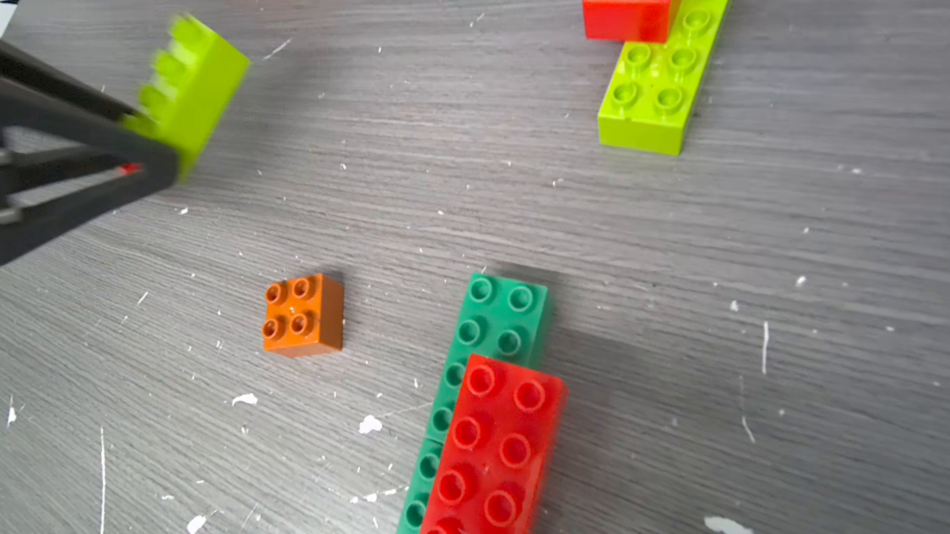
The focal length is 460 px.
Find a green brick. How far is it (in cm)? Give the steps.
Position in the image: (650, 97)
Edges: (625, 43), (704, 69)
Apparent size = sqrt((704 - 625)**2 + (69 - 43)**2) = 83 px
True size ~ 3.0 cm
Distance from the camera = focal length * true size / apparent size = 460 * 3.0 / 83 = 16.6 cm
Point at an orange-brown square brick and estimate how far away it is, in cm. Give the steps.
Position in the image: (304, 302)
Edges: (267, 315), (342, 315)
Apparent size = 342 - 267 = 75 px
True size ~ 3.5 cm
Distance from the camera = focal length * true size / apparent size = 460 * 3.5 / 75 = 21.5 cm
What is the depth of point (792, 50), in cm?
17.5
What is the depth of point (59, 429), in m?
0.294
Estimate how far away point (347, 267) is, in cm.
23.5
